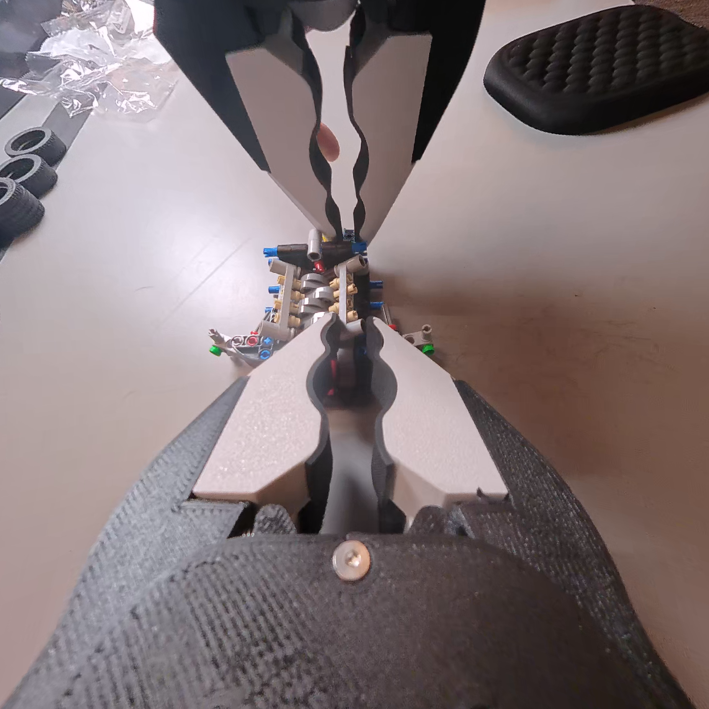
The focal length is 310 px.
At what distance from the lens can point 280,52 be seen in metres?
0.096

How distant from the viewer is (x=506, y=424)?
80 mm

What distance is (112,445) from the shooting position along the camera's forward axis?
0.546ft

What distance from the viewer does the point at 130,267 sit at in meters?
0.220

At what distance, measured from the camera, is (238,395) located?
0.089 metres

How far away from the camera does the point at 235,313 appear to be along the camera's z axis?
19.7 cm

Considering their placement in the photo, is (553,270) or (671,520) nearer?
(671,520)

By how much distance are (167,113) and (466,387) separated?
1.291ft

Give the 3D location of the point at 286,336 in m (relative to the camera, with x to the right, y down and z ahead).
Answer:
(-0.033, -0.009, 0.151)

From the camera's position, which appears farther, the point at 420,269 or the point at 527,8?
the point at 527,8

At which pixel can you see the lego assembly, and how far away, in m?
(321,296), 0.159 m

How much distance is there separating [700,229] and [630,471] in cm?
17.0

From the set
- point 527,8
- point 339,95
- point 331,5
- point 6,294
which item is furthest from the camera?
point 527,8

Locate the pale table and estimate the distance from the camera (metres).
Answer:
(543,340), 0.173 metres

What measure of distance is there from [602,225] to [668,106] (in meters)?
0.149

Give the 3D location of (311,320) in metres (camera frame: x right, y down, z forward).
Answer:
(-0.022, -0.018, 0.158)

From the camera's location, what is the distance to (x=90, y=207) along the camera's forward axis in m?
0.252

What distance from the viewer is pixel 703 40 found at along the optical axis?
0.799 feet

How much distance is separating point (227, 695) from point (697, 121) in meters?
0.409
